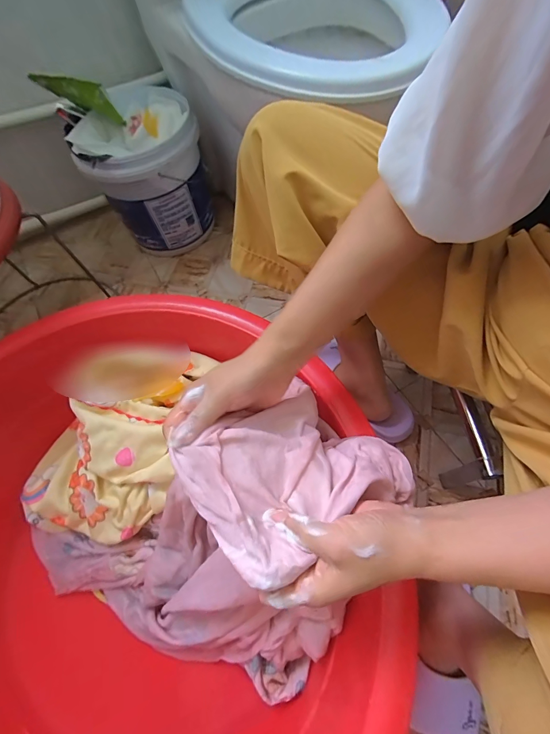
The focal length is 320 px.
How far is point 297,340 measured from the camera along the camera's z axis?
301 mm

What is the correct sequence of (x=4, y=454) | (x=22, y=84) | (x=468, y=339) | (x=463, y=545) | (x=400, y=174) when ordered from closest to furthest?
(x=463, y=545) < (x=400, y=174) < (x=468, y=339) < (x=4, y=454) < (x=22, y=84)

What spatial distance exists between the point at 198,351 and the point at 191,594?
33.5 centimetres

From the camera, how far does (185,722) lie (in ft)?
1.43

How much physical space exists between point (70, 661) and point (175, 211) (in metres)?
0.83

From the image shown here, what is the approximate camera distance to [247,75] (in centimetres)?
43.2

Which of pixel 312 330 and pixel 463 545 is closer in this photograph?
pixel 463 545

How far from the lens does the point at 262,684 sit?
15.15 inches

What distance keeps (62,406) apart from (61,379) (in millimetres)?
57

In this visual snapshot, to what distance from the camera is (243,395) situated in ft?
0.93

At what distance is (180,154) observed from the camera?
64.1 centimetres

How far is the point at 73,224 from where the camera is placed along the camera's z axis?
2.826 ft

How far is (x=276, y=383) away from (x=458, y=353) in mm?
220

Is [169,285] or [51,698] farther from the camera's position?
[169,285]

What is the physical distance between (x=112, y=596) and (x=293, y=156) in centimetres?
63.9

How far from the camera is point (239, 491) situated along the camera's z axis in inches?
10.50

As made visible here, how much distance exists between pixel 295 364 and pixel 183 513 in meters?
0.27

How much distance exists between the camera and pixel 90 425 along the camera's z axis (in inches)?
18.60

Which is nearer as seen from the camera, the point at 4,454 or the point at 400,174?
the point at 400,174

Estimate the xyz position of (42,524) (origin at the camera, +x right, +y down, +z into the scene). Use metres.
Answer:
(-0.379, 0.258, 0.533)

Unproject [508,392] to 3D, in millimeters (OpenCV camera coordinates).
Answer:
(242, 26, 335)

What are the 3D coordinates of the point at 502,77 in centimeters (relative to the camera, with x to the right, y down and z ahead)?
(13.4, -17.1, 19.0)

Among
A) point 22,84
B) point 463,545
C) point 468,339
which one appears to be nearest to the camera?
point 463,545
